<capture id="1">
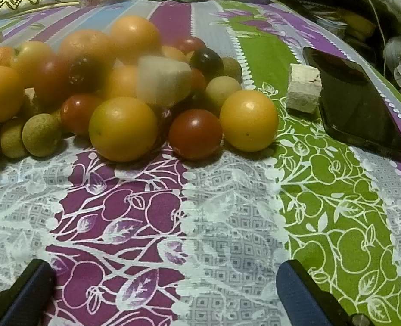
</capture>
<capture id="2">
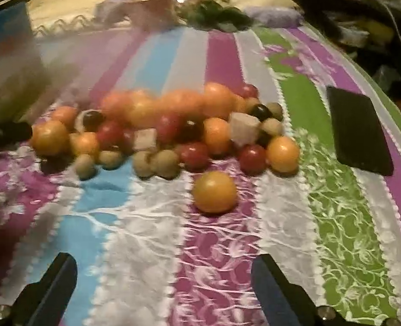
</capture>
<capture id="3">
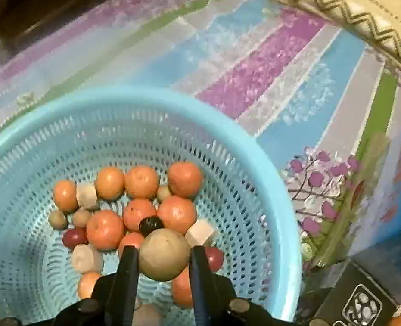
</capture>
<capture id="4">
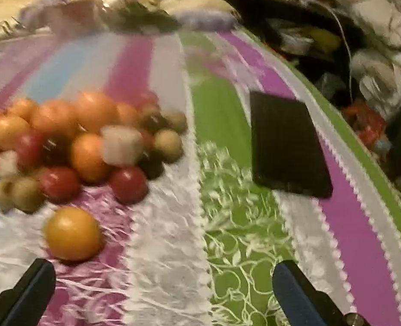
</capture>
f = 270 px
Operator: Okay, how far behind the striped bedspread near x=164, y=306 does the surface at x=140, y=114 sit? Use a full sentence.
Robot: Taking the striped bedspread near x=164, y=306 as the reference, the surface at x=140, y=114 is farther away by 109 millimeters.
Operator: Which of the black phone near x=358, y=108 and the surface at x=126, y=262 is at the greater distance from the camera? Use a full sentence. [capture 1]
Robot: Measured from the camera, the farther of the black phone near x=358, y=108 and the surface at x=126, y=262 is the black phone near x=358, y=108.
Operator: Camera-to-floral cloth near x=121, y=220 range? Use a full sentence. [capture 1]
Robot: The range from the camera to the floral cloth near x=121, y=220 is 110 millimeters.
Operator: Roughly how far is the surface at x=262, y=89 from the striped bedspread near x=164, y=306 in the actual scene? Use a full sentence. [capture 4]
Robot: The distance of the surface at x=262, y=89 from the striped bedspread near x=164, y=306 is about 295 millimeters.
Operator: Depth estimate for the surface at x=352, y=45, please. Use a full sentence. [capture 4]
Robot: The photo places the surface at x=352, y=45 at a depth of 1109 millimeters.
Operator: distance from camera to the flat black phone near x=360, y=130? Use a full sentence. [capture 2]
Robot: The flat black phone near x=360, y=130 has a depth from the camera of 285 millimeters.
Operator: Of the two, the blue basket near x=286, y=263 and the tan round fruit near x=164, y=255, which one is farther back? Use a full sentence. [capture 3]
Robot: Ranking the blue basket near x=286, y=263 and the tan round fruit near x=164, y=255 by depth, the farther comes out as the blue basket.
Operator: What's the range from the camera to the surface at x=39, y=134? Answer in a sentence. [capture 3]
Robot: The distance from the camera to the surface at x=39, y=134 comes out to 267 millimeters.
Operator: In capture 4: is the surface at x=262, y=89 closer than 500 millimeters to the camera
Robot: Yes.
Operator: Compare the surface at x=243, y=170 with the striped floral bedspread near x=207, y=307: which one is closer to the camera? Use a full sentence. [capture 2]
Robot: Of the surface at x=243, y=170 and the striped floral bedspread near x=207, y=307, the camera is closer to the striped floral bedspread near x=207, y=307.
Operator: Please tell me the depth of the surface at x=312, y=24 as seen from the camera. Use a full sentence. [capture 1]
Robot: The surface at x=312, y=24 lies at roughly 385 millimeters from the camera.
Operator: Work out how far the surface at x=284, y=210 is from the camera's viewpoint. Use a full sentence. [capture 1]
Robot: Seen from the camera, the surface at x=284, y=210 lies at a depth of 119 millimeters.
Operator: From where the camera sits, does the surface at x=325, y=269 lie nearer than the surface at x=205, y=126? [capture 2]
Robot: Yes.
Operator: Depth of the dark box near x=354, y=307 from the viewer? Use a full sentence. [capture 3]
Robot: Relative to the camera, the dark box near x=354, y=307 sits at a depth of 159 millimeters.
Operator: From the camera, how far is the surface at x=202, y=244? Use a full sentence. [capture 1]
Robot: Seen from the camera, the surface at x=202, y=244 lies at a depth of 104 millimeters.
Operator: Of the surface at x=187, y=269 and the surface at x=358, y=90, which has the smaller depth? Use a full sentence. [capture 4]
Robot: Checking the surface at x=187, y=269 against the surface at x=358, y=90, the one with less depth is the surface at x=187, y=269.
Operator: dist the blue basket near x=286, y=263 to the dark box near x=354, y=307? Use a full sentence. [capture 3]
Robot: The actual distance between the blue basket near x=286, y=263 and the dark box near x=354, y=307 is close to 72 millimeters.
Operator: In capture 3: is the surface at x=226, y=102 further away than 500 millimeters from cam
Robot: No.
